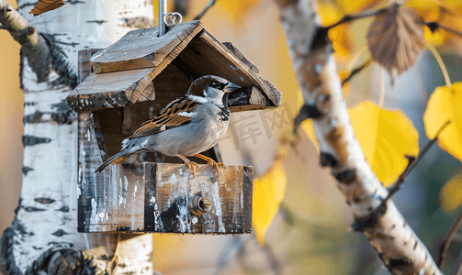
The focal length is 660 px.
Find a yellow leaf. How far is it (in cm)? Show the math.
Location: (384, 139)
Endpoints: (364, 102), (401, 172)
Size in the image = √((401 − 364)² + (172 − 102)²) = 79 px
Physical size ≈ 8.2 cm
Distance = focal length × physical size ÷ size in the image = 660 × 8.2 ÷ 79 = 68.5 cm
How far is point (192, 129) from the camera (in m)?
0.538
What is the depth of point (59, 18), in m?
0.599
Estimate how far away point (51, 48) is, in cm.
59.6
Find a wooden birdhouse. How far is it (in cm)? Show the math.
Location: (157, 175)
Endpoints: (157, 30), (157, 230)
Size in the image = 230 − 30 = 200 px
Physical size ≈ 16.3 cm
Distance = focal length × physical size ÷ size in the image = 660 × 16.3 ÷ 200 = 53.8 cm
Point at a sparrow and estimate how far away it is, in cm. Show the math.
Location: (184, 125)
Endpoints: (95, 170), (239, 88)
Size in the image = √((239 − 95)² + (170 − 88)²) = 166 px
Physical size ≈ 13.6 cm
Distance = focal length × physical size ÷ size in the image = 660 × 13.6 ÷ 166 = 54.1 cm
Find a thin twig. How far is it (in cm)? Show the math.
Location: (413, 163)
Endpoints: (384, 202), (448, 120)
Size in the image = √((448 − 384)² + (202 − 120)²) = 104 px
Physical size ≈ 10.6 cm
Distance = focal length × physical size ÷ size in the image = 660 × 10.6 ÷ 104 = 67.3 cm
